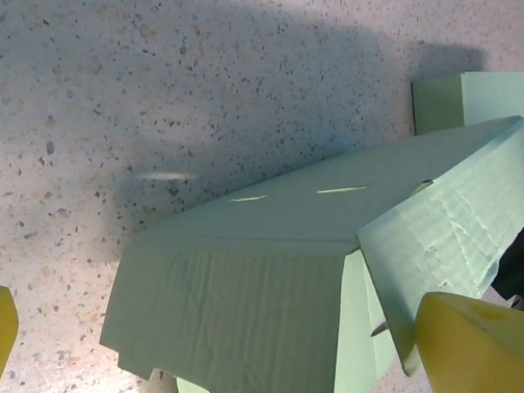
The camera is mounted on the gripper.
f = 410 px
**Question:** How much does the wrist need to advance for the fingertips to be even with the creased box @ <292, 256>? Roughly is fine. Use a full sentence.
**Answer:** The forward offset of the creased box @ <292, 256> from the gripper's fingertips along the tool axis is 16 millimetres.

**Question:** From the jaws, how far left or right is the creased box @ <292, 256>? Roughly is fine. Use a full sentence.
**Answer:** The left/right displacement of the creased box @ <292, 256> relative to the tool tip is 20 millimetres right.

